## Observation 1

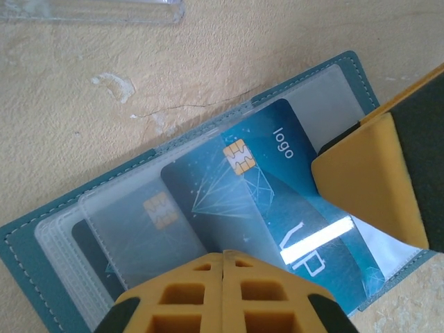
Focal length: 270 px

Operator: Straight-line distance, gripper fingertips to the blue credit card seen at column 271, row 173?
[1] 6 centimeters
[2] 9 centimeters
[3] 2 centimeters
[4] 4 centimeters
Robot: [4]
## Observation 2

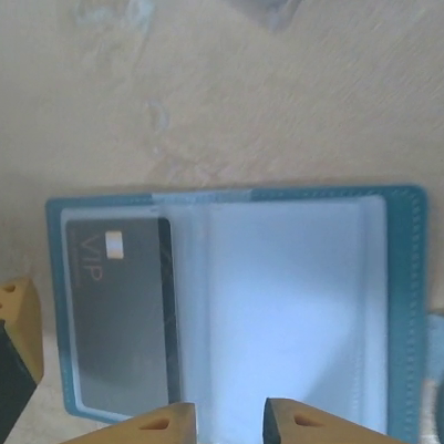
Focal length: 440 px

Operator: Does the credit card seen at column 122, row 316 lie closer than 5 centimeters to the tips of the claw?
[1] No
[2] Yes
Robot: [1]
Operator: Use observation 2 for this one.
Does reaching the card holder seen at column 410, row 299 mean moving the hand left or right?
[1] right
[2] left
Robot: [1]
